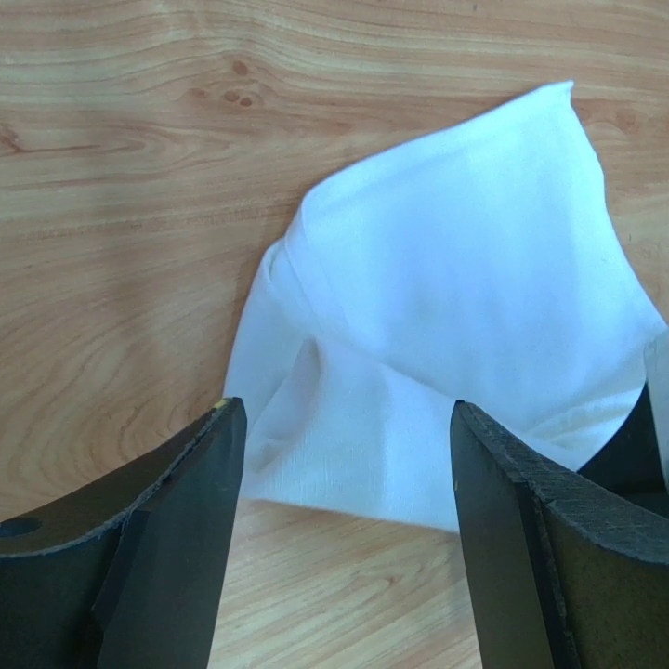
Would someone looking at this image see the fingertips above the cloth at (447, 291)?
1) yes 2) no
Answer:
2)
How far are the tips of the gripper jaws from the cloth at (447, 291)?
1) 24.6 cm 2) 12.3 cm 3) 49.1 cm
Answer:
2)
